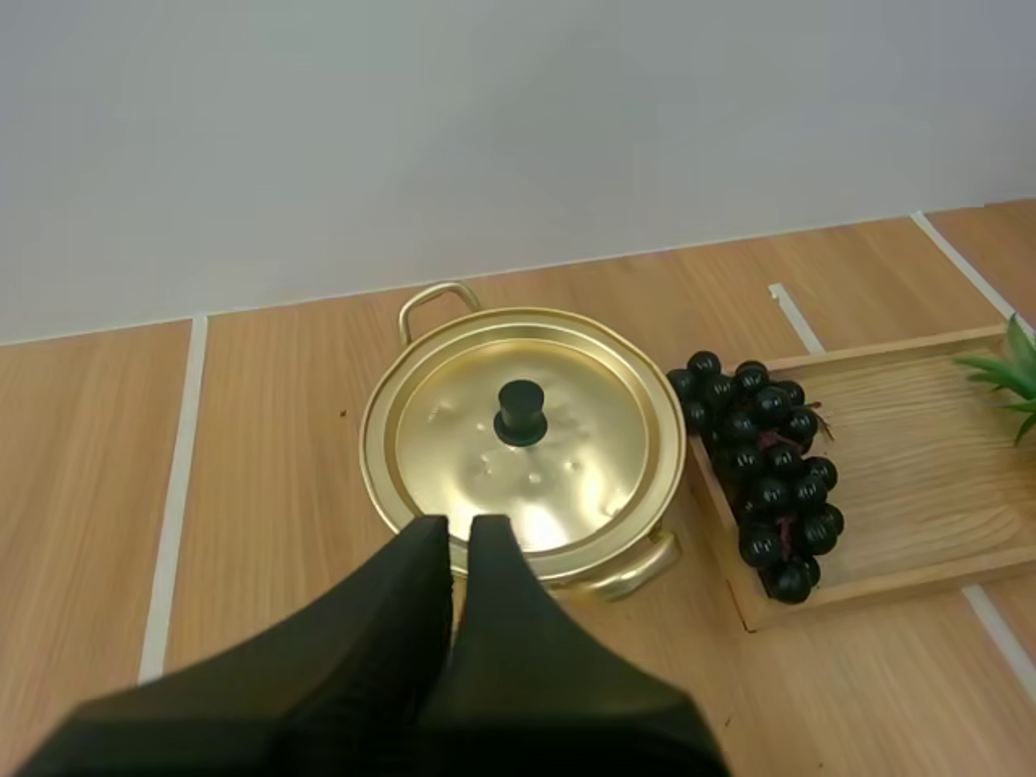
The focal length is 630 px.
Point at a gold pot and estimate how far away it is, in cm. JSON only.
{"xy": [518, 445], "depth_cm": 31.9}
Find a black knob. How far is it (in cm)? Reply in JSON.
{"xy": [522, 410], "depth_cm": 30.7}
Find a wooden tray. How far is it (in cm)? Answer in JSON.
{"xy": [921, 468], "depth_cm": 39.0}
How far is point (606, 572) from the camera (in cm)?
28.5
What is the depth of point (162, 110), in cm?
36.0
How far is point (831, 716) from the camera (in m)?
0.31
